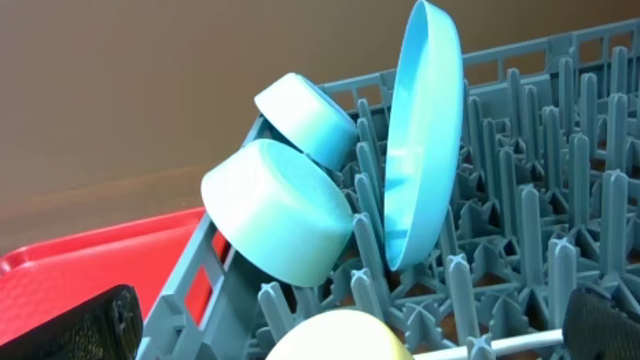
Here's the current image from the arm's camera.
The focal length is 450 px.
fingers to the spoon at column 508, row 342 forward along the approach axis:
103 millimetres.
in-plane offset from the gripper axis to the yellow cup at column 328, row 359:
Left by 9 millimetres / down by 66 millimetres.
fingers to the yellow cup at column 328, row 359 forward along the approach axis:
42 millimetres.
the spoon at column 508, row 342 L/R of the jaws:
Right.
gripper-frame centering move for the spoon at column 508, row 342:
Right by 84 millimetres / down by 127 millimetres.
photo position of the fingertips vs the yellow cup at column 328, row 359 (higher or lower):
Higher.
